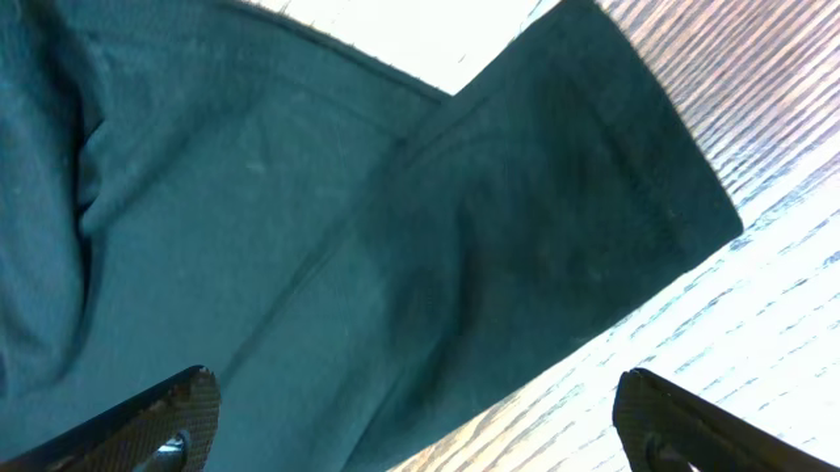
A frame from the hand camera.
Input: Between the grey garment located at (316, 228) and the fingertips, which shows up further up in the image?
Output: the grey garment located at (316, 228)
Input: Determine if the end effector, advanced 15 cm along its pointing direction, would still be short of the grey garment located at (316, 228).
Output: no
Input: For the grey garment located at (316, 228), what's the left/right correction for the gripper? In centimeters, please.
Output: left: 4.2 cm
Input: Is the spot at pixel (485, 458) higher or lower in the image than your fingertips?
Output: lower
